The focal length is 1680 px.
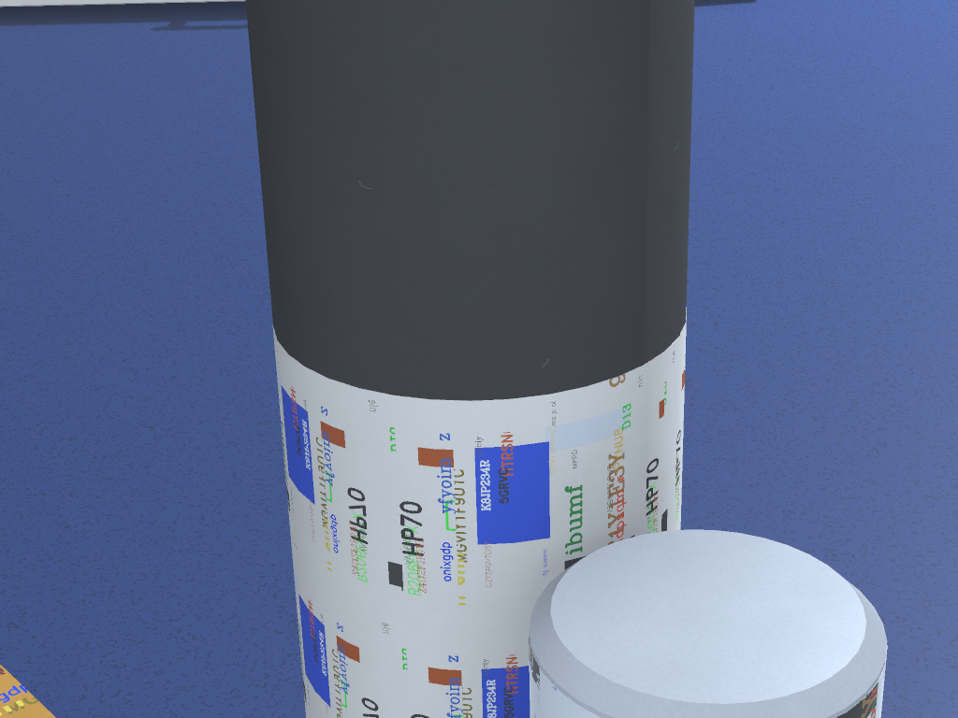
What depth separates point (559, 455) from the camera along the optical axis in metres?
0.327

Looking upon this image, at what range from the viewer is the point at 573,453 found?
1.076ft

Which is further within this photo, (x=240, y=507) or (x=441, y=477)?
(x=240, y=507)

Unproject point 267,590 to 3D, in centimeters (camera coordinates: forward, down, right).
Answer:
(54.7, 7.6, -6.9)

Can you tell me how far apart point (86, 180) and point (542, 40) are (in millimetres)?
684

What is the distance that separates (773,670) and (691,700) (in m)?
0.017

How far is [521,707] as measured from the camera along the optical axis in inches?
13.74

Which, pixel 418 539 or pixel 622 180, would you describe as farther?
pixel 418 539

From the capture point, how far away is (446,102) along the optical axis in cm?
29.5

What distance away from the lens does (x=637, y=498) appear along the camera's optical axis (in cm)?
34.3

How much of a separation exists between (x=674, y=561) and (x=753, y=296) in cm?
44.6

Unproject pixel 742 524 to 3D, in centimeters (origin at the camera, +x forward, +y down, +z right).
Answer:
(57.6, 5.7, 9.1)

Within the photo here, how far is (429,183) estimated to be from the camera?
0.989 feet

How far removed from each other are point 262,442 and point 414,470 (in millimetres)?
322

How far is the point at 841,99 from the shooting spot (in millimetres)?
1041

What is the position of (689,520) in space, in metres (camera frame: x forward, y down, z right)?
(0.580, 0.056, 0.073)

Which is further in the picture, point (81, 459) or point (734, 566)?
point (81, 459)

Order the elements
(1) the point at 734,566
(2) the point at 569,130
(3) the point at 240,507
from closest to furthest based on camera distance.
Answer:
(2) the point at 569,130, (1) the point at 734,566, (3) the point at 240,507

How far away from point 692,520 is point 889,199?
13.86 inches

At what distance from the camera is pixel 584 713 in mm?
293

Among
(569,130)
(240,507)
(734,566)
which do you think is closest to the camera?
(569,130)

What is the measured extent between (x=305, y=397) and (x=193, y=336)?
0.408 m

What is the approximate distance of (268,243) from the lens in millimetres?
341
